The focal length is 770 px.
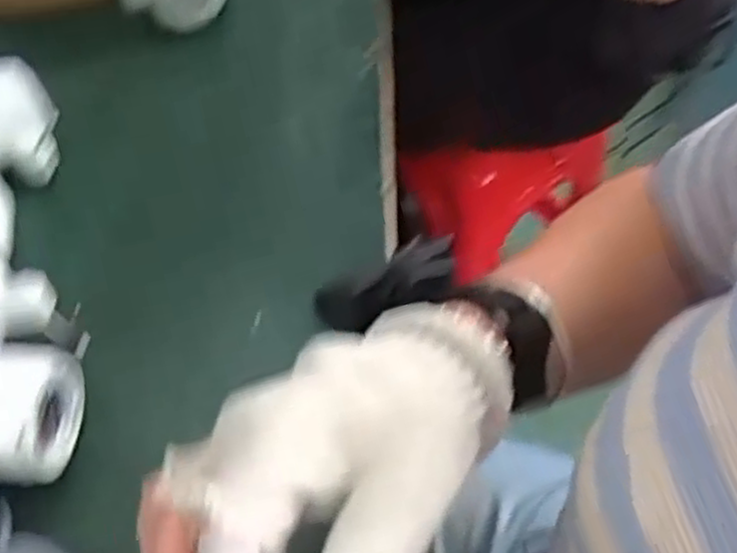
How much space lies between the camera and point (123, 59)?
67.8 centimetres

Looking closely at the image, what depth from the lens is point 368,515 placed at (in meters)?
0.23

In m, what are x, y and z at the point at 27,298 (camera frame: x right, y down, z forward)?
(-0.191, 0.013, 0.406)

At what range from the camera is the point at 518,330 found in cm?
31.4

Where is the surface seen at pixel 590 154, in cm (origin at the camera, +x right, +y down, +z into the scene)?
(33.7, -18.4, 128.9)

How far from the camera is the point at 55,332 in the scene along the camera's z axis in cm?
41.9

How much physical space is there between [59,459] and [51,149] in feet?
0.79

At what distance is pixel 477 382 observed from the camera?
0.930ft

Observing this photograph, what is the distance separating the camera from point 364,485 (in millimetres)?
239

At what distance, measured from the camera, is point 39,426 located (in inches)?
13.80

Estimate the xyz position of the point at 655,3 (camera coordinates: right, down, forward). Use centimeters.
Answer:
(26.4, -25.4, 79.8)

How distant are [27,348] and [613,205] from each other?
0.30 metres

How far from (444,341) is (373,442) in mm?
56

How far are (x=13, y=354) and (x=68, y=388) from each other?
3.4 centimetres

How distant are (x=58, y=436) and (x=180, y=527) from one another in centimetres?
15.3

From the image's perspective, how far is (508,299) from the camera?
32.3 centimetres

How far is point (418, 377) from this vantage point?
0.27 metres
